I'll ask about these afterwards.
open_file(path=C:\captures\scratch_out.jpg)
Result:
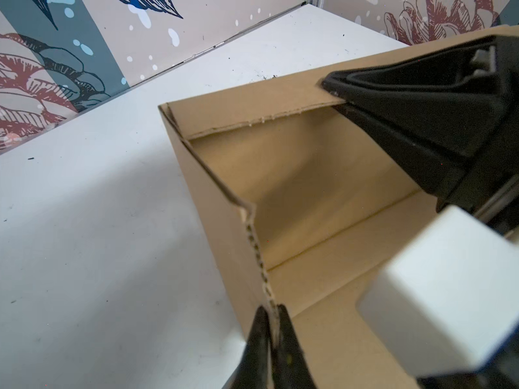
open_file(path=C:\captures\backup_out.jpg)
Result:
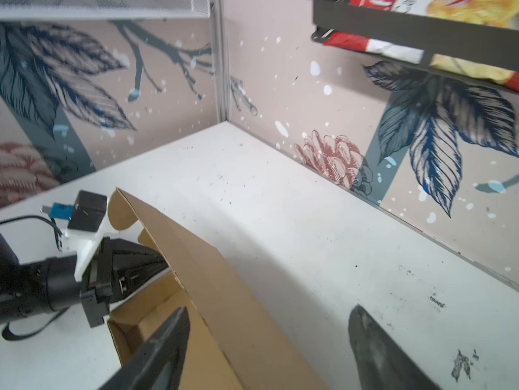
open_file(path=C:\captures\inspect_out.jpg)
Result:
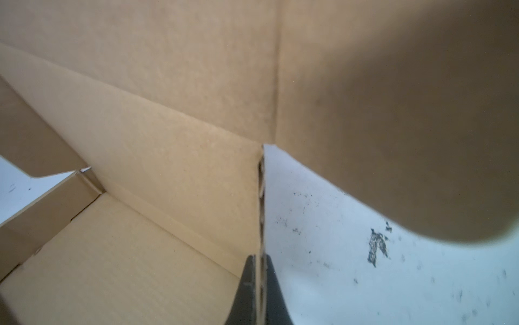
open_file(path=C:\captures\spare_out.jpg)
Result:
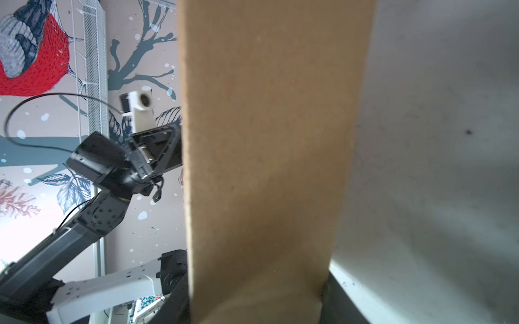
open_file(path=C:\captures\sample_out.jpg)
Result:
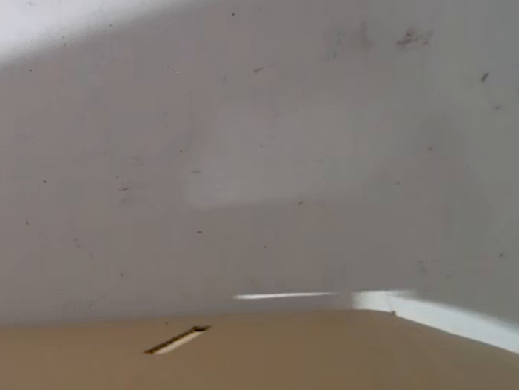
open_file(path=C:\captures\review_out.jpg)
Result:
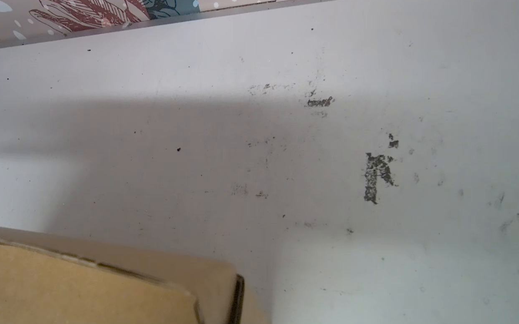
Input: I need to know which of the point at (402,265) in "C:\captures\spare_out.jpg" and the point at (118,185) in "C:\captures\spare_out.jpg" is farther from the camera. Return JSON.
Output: {"estimate": "point at (118,185) in \"C:\\captures\\spare_out.jpg\""}
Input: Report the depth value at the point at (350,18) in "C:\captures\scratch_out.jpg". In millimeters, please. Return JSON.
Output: {"estimate_mm": 598}
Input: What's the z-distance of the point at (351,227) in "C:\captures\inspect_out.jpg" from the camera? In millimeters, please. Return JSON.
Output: {"estimate_mm": 259}
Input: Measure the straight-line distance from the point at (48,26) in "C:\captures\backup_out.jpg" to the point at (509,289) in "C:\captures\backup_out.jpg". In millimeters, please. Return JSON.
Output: {"estimate_mm": 1060}
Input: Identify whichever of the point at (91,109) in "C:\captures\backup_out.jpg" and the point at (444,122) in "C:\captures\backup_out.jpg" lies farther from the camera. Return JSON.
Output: {"estimate": "point at (91,109) in \"C:\\captures\\backup_out.jpg\""}
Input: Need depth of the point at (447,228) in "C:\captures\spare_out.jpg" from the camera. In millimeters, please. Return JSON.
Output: {"estimate_mm": 90}
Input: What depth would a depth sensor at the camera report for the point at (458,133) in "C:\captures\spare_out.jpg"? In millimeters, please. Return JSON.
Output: {"estimate_mm": 86}
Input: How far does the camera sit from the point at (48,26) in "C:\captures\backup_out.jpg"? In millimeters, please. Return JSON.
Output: {"estimate_mm": 468}
